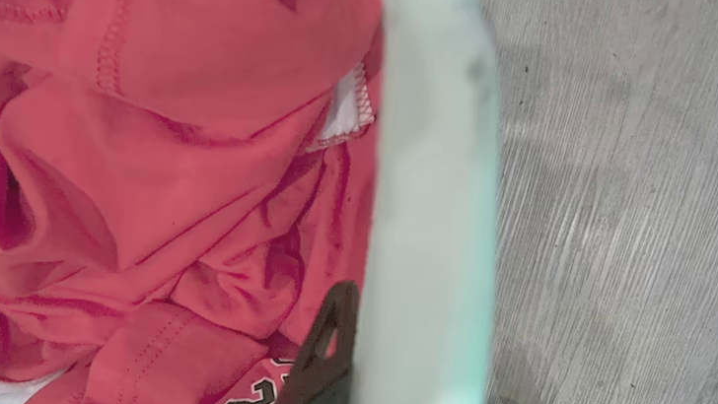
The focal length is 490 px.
Q: Camera distance of pixel (x=532, y=343) in centimeters?
A: 42.6 cm
Q: How far back from the lens is pixel (x=641, y=120) in centimeters?
A: 39.6 cm
Q: I'm trying to figure out how much farther back pixel (x=507, y=371) is than pixel (x=219, y=204). Any idea in centimeters?
A: 26.5 cm
Q: Depth-wise, which is further back, pixel (x=606, y=129) or pixel (x=27, y=141)?
A: pixel (x=606, y=129)
Q: Pixel (x=6, y=384) — depth in centimeters?
A: 19.6 cm
